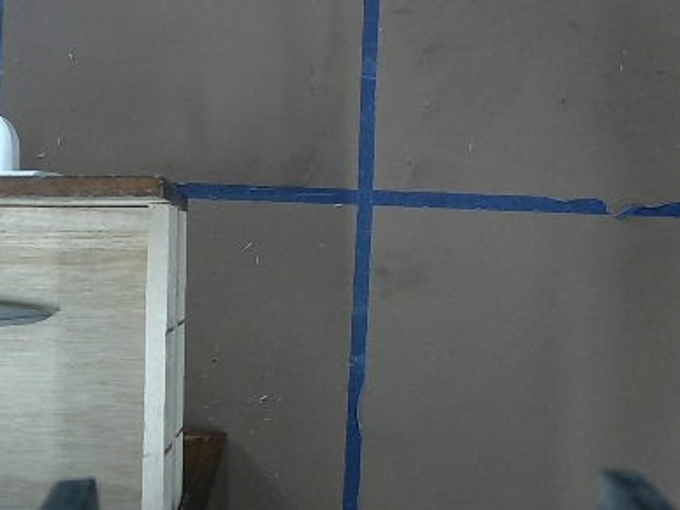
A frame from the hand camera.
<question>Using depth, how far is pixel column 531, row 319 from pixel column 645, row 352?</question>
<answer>Around 3.0 inches.</answer>
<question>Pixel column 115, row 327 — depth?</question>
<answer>Around 15.5 inches.</answer>
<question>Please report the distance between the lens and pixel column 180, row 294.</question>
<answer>Around 15.3 inches.</answer>
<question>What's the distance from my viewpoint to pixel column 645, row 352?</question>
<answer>Around 21.2 inches.</answer>
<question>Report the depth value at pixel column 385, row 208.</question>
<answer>Around 20.6 inches.</answer>
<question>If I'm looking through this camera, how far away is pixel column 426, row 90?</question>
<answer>Around 20.5 inches.</answer>
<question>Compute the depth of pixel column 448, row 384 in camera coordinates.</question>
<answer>Around 20.9 inches.</answer>
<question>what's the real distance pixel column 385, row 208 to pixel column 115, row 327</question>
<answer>Around 7.9 inches.</answer>
